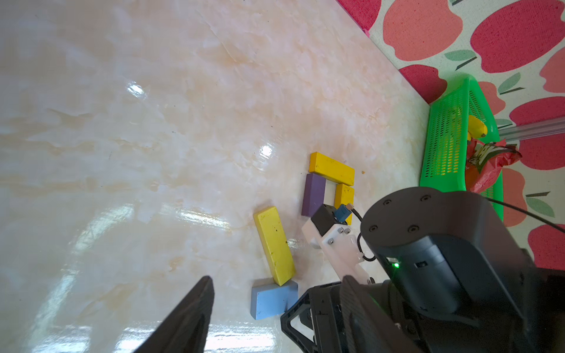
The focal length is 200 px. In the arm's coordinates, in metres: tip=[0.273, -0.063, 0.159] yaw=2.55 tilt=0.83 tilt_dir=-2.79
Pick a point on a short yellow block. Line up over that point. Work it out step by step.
Short yellow block: pixel (344, 191)
Where the gripper would land: (207, 243)
Offset right in the image ≈ 0.214 m
Offset up in the image ≈ 0.060 m
Image right, in the arm's axes = (cos(yaw), sin(yaw)) = (cos(2.55), sin(2.55)) = (-0.830, 0.558)
Image up, in the arm's axes = (-sin(yaw), cos(yaw)) = (-0.558, -0.830)
Move = offset right × image right + offset up × image up = 0.214 × (-0.830, 0.558) + 0.060 × (-0.558, -0.830) = (-0.211, 0.070) m
New position = tip + move = (0.273, -0.063) + (-0.211, 0.070) = (0.062, 0.007) m
Length of the move = √((-0.211)² + 0.070²) = 0.222 m
Lined up before the move (within 0.02 m)? 0.222 ≥ 0.02, so no
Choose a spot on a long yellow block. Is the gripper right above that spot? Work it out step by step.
Long yellow block: pixel (267, 219)
Where the gripper would land: (207, 243)
Offset right in the image ≈ 0.068 m
Offset up in the image ≈ 0.022 m
Image right, in the arm's axes = (cos(yaw), sin(yaw)) = (cos(2.55), sin(2.55)) = (-0.830, 0.558)
Image up, in the arm's axes = (-sin(yaw), cos(yaw)) = (-0.558, -0.830)
Move = offset right × image right + offset up × image up = 0.068 × (-0.830, 0.558) + 0.022 × (-0.558, -0.830) = (-0.069, 0.020) m
New position = tip + move = (0.273, -0.063) + (-0.069, 0.020) = (0.204, -0.043) m
Length of the move = √((-0.069)² + 0.020²) = 0.072 m
Lined up (within 0.02 m)? 0.072 ≥ 0.02, so no
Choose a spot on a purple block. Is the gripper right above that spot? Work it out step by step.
Purple block: pixel (315, 189)
Where the gripper would land: (207, 243)
Offset right in the image ≈ 0.148 m
Offset up in the image ≈ 0.062 m
Image right, in the arm's axes = (cos(yaw), sin(yaw)) = (cos(2.55), sin(2.55)) = (-0.830, 0.558)
Image up, in the arm's axes = (-sin(yaw), cos(yaw)) = (-0.558, -0.830)
Move = offset right × image right + offset up × image up = 0.148 × (-0.830, 0.558) + 0.062 × (-0.558, -0.830) = (-0.157, 0.031) m
New position = tip + move = (0.273, -0.063) + (-0.157, 0.031) = (0.116, -0.032) m
Length of the move = √((-0.157)² + 0.031²) = 0.160 m
Lined up (within 0.02 m)? 0.160 ≥ 0.02, so no
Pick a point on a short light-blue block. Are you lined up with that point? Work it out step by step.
Short light-blue block: pixel (273, 298)
Where the gripper would land: (207, 243)
Offset right in the image ≈ 0.078 m
Offset up in the image ≈ -0.064 m
Image right, in the arm's axes = (cos(yaw), sin(yaw)) = (cos(2.55), sin(2.55)) = (-0.830, 0.558)
Image up, in the arm's axes = (-sin(yaw), cos(yaw)) = (-0.558, -0.830)
Move = offset right × image right + offset up × image up = 0.078 × (-0.830, 0.558) + (-0.064) × (-0.558, -0.830) = (-0.029, 0.097) m
New position = tip + move = (0.273, -0.063) + (-0.029, 0.097) = (0.244, 0.034) m
Length of the move = √((-0.029)² + 0.097²) = 0.101 m
Lined up (within 0.02 m)? 0.101 ≥ 0.02, so no
